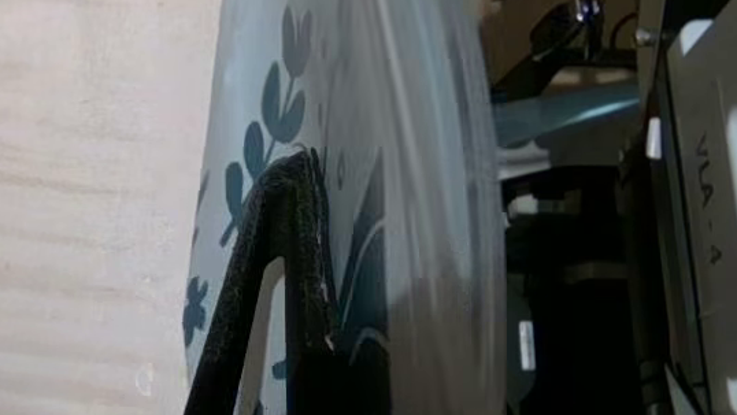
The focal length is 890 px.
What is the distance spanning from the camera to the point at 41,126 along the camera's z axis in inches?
10.70

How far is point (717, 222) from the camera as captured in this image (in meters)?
0.43

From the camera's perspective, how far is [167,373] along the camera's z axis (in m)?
0.25

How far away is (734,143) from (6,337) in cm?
31.9

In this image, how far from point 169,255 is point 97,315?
0.03 meters

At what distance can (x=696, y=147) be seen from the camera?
0.45m

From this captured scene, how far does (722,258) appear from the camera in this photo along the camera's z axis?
16.54 inches

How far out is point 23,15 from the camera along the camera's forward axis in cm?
28.3

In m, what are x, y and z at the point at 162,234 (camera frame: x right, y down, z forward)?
(-0.063, 0.008, 0.265)

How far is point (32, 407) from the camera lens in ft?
0.80

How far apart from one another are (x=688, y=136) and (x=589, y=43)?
190 mm

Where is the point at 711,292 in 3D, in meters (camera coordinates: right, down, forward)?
(0.155, 0.039, 0.431)

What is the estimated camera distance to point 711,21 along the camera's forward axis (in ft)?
1.54

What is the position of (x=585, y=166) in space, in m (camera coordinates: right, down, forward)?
(0.197, -0.038, 0.859)

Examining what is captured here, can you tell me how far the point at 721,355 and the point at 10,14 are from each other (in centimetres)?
33.5

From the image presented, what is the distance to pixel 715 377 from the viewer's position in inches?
16.68
